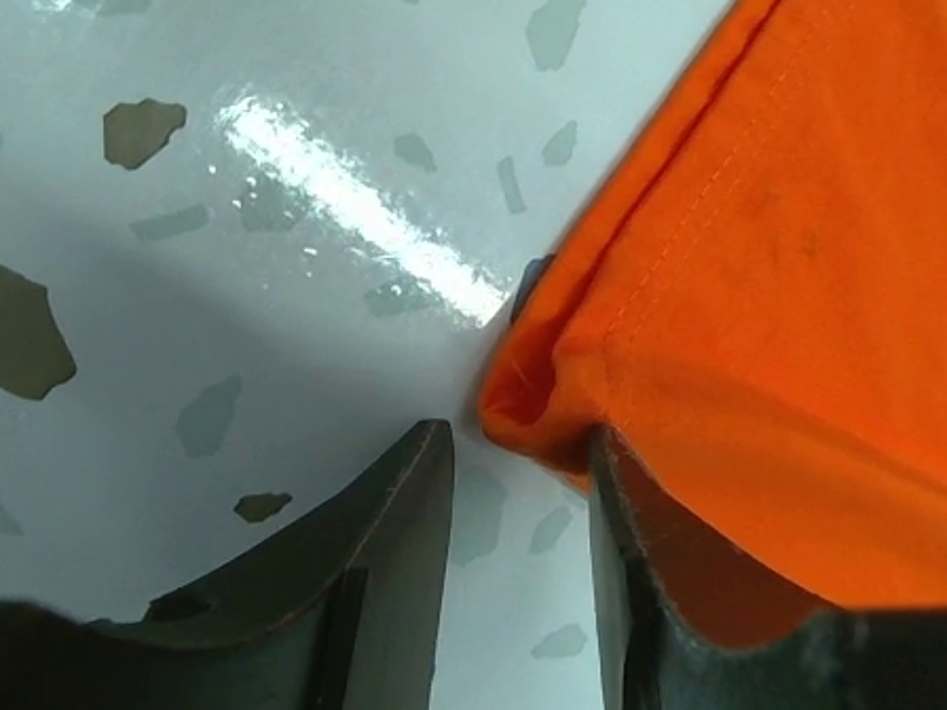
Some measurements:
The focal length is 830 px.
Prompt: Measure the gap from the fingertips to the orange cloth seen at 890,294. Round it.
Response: 4 in

